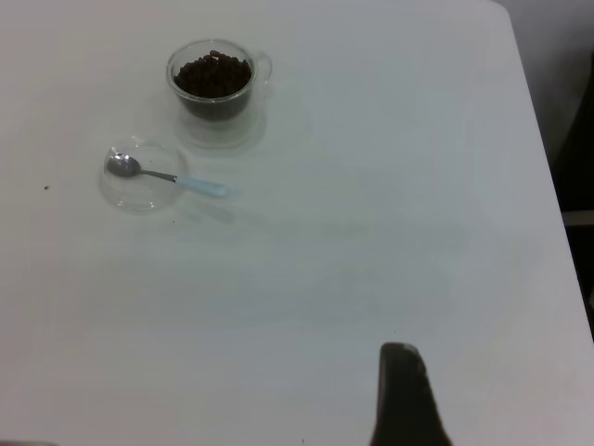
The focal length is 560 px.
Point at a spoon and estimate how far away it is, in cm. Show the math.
Pixel: (122, 164)
Opposite edges: (108, 161), (226, 195)
Size in pixels = sqrt((226 - 108)^2 + (195 - 161)^2) = 123 px
Actual size: about 12.5 cm
Distance from the camera = focal length * actual size / size in pixels = 560 * 12.5 / 123 = 56.9 cm
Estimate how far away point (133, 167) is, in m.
0.569
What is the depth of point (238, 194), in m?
0.561
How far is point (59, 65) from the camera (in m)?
0.646
